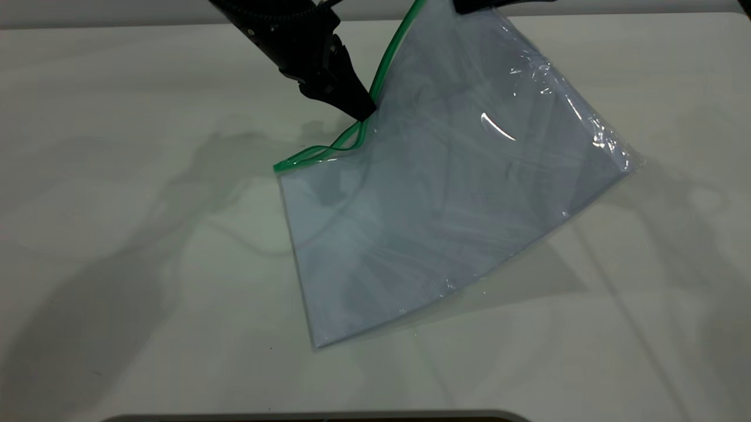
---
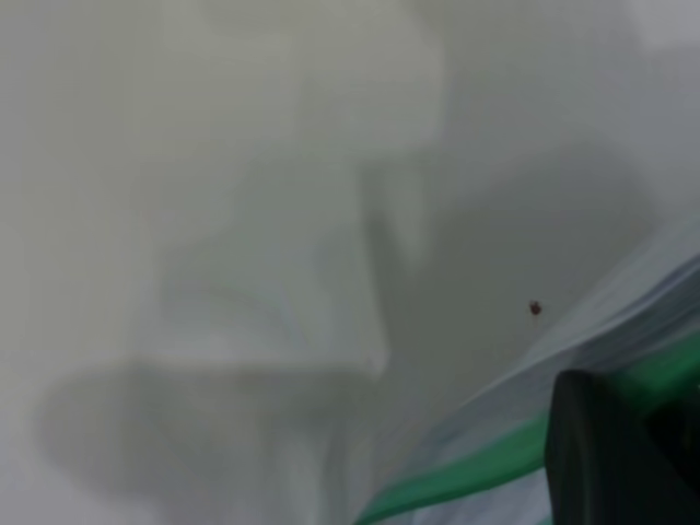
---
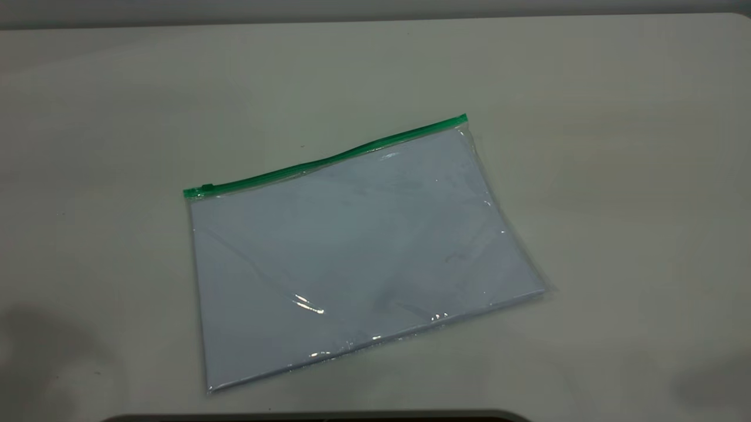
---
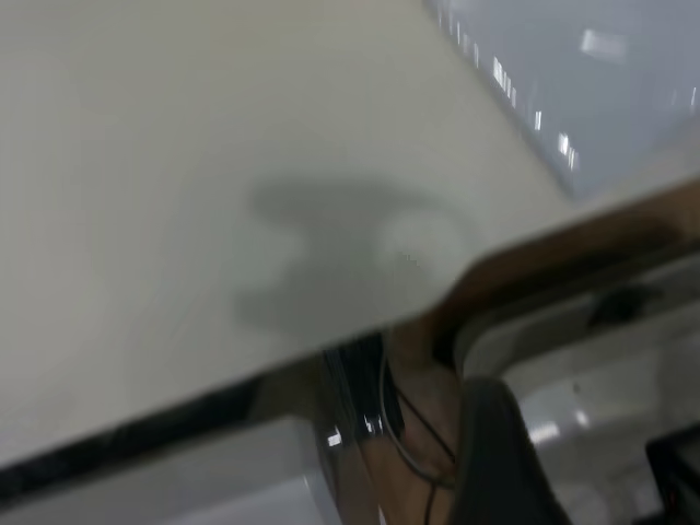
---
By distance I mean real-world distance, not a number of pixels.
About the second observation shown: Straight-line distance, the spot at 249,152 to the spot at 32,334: 0.083 m.
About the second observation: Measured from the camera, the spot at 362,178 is 0.222 m away.
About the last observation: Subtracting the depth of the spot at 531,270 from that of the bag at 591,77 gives -0.867 m.
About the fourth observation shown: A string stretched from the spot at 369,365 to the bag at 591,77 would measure 0.933 m.
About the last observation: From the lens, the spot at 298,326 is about 0.480 m away.
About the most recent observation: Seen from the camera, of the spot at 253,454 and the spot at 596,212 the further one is the spot at 253,454.
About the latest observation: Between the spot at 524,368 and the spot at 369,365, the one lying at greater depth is the spot at 369,365.
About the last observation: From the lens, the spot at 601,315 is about 0.947 m away.
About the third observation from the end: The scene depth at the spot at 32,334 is 0.189 m.
